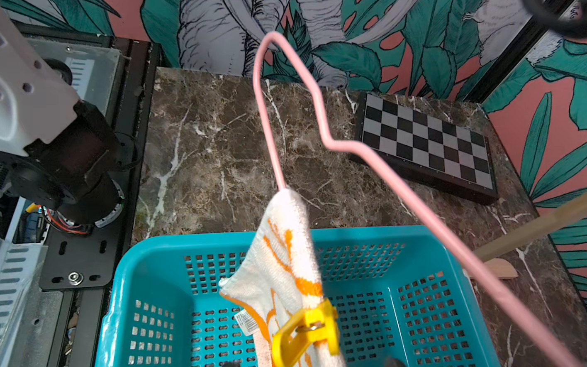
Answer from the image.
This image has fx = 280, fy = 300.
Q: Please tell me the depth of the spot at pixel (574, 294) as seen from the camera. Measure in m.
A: roughly 0.433 m
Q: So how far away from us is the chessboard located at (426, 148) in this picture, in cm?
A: roughly 50.3 cm
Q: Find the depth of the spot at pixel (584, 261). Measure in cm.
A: roughly 46.5 cm
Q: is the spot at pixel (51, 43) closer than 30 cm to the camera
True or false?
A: false
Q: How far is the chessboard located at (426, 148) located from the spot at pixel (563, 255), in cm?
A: roughly 33.4 cm
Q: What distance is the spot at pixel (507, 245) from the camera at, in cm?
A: roughly 32.3 cm
